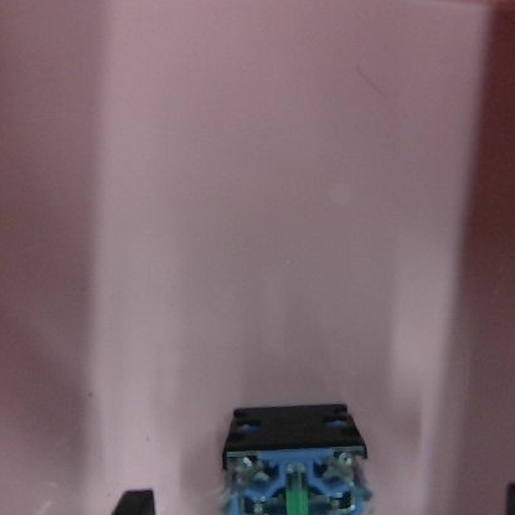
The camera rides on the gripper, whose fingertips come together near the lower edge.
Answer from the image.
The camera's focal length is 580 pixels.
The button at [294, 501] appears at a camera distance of 13.7 cm.
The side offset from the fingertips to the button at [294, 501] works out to 0.9 cm left.
